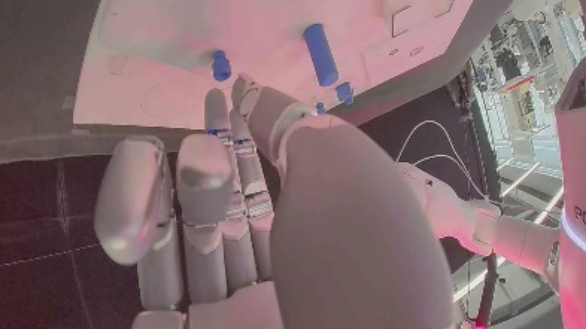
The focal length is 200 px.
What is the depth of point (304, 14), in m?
0.143
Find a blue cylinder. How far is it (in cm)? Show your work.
Pixel: (318, 45)
Edges: (311, 25), (331, 86)
Span in pixels = √((331 - 311)² + (86 - 25)²) = 64 px
Actual span ≈ 4.4 cm
Depth = focal length × actual span / span in pixels = 200 × 4.4 / 64 = 13.8 cm
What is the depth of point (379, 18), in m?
0.171
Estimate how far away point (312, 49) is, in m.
0.145
